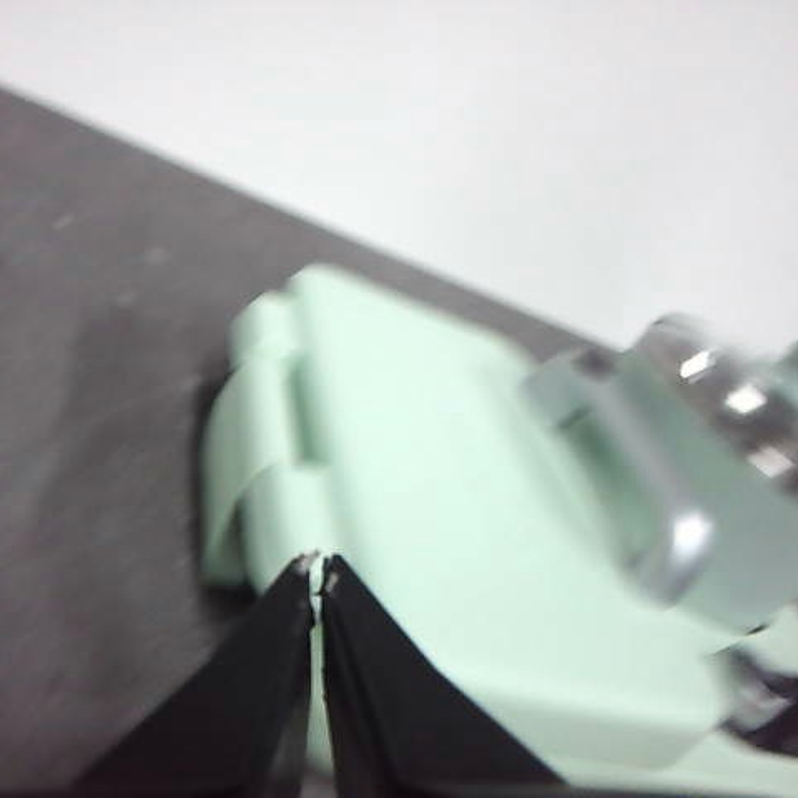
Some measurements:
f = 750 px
<question>How far from the tips of my gripper is the flat griddle cover located at (438, 497)?</question>
<answer>18.4 centimetres</answer>
